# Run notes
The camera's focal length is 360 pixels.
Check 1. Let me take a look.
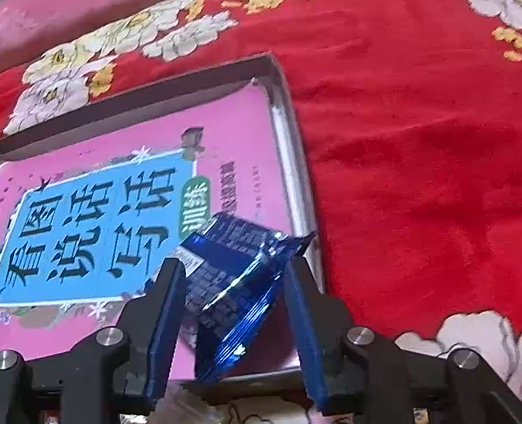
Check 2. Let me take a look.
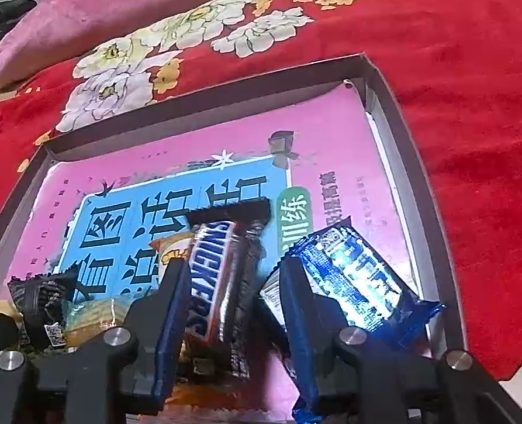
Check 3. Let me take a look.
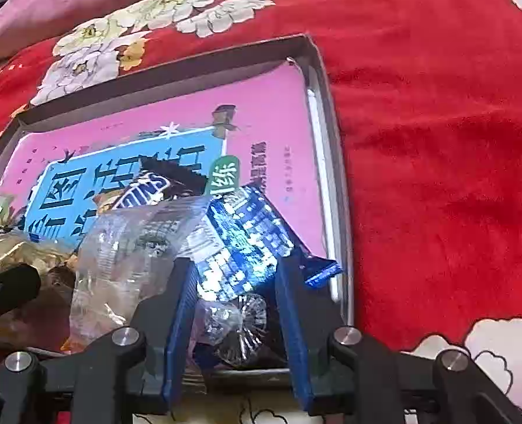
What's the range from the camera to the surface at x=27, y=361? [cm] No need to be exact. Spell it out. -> Six centimetres.
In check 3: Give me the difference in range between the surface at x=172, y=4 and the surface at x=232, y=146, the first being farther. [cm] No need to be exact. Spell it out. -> Nineteen centimetres.
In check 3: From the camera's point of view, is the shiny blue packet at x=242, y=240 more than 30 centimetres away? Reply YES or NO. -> NO.
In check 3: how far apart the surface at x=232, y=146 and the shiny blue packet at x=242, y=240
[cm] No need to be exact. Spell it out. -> Eleven centimetres.
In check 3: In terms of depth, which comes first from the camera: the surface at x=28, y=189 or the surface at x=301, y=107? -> The surface at x=301, y=107.
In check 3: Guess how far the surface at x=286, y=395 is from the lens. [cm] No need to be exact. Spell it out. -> Thirteen centimetres.
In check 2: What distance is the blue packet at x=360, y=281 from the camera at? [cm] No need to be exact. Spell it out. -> Fourteen centimetres.
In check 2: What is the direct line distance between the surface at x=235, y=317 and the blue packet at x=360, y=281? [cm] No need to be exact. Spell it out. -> Five centimetres.
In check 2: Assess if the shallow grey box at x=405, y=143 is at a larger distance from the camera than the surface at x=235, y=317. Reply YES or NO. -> YES.
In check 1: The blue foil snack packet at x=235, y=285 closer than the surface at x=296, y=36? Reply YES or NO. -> YES.
